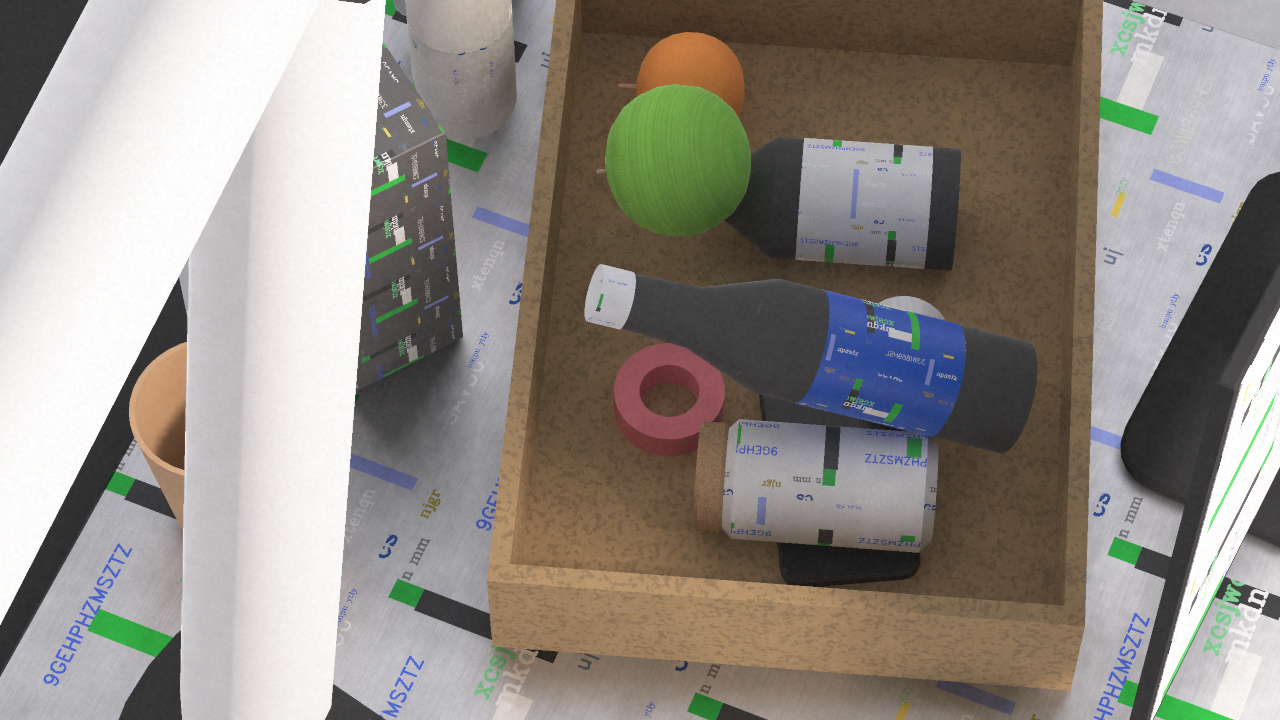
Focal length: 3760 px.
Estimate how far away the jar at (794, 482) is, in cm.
192.7
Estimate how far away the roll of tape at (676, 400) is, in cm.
200.1
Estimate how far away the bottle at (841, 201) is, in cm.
201.2
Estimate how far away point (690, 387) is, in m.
2.023
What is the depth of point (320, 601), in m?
1.618
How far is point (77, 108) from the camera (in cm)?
122.9
